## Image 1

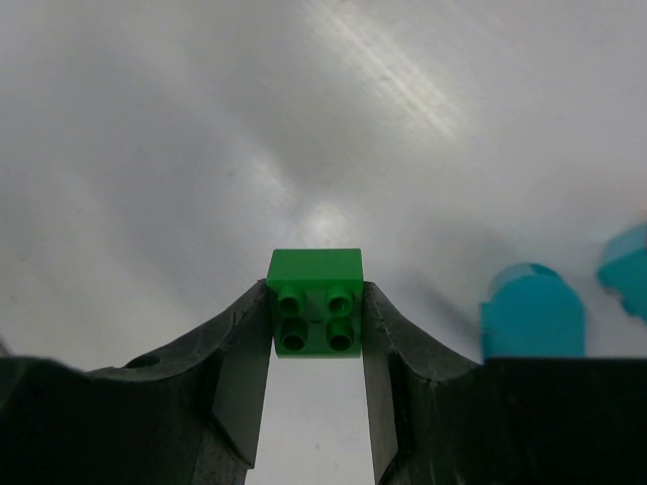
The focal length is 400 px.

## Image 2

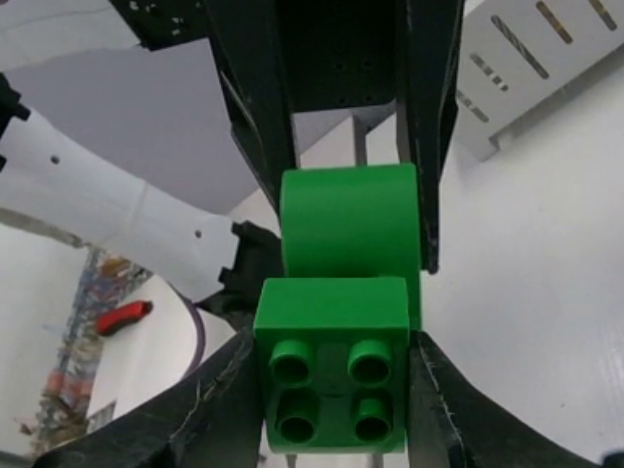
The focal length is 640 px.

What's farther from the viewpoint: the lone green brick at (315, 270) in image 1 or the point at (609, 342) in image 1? Looks like the point at (609, 342) in image 1.
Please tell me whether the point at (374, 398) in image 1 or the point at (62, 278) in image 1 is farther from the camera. Probably the point at (62, 278) in image 1.
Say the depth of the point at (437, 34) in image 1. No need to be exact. Maybe 202 mm.
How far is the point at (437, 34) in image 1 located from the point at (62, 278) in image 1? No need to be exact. That's roughly 329 mm.
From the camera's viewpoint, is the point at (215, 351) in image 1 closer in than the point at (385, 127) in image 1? yes
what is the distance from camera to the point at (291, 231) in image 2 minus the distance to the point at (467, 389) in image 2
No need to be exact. Roughly 49 mm farther from the camera.
